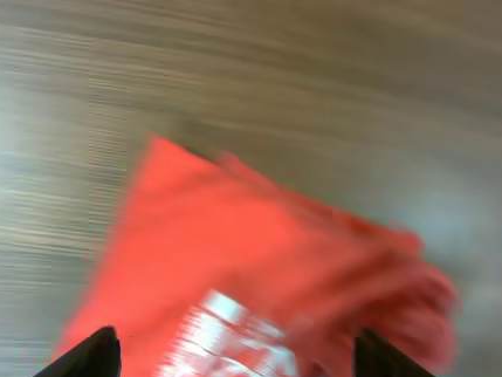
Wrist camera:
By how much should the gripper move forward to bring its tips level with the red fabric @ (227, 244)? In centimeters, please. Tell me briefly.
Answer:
Estimated 16.1 cm.
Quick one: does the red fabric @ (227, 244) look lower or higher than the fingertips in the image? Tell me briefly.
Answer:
In the image, the red fabric @ (227, 244) appears higher than the fingertips.
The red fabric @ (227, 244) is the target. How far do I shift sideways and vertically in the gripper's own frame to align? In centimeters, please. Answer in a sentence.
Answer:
It's 0.8 cm left and 6.7 cm down.
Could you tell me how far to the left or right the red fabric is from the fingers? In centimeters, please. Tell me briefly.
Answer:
Best guess: 0.8 cm left.
